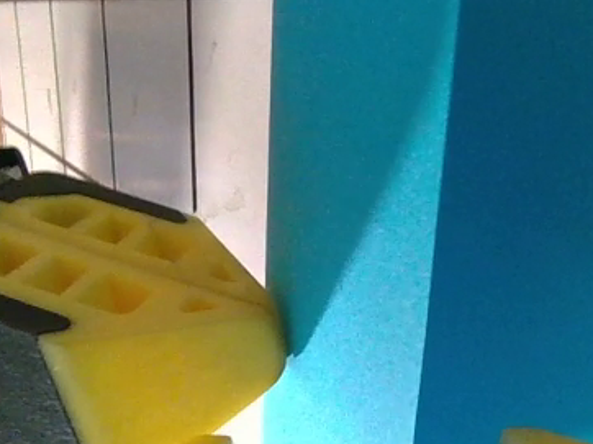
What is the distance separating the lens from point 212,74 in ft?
0.768

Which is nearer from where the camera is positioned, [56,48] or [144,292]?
[144,292]

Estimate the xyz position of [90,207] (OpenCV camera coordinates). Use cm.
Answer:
(-4.5, -0.3, 14.7)

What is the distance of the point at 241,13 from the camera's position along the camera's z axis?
210 millimetres

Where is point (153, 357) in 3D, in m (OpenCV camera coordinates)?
(-0.024, 0.023, 0.112)

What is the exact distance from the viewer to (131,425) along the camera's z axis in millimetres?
113

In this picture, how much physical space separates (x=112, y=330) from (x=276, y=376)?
3.5 centimetres

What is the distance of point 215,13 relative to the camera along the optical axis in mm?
225

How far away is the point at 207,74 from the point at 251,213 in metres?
0.054

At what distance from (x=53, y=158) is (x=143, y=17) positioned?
0.207 m

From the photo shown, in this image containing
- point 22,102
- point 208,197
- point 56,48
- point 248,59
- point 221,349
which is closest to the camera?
point 221,349

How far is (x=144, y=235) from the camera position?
14.0 cm

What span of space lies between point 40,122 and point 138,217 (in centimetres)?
36.5

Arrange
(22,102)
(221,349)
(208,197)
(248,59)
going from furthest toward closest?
(22,102) → (208,197) → (248,59) → (221,349)

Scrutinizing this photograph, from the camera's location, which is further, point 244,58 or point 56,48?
point 56,48

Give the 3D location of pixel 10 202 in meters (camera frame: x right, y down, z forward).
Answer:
(-0.060, -0.004, 0.142)

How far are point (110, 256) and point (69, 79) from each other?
0.293 metres

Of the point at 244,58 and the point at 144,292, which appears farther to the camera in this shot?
the point at 244,58

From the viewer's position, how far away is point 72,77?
386 millimetres

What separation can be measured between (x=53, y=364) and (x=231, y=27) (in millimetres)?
142

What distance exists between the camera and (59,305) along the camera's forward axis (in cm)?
11.4

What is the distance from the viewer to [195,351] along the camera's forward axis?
0.382 ft

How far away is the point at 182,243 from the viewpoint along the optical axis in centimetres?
14.1
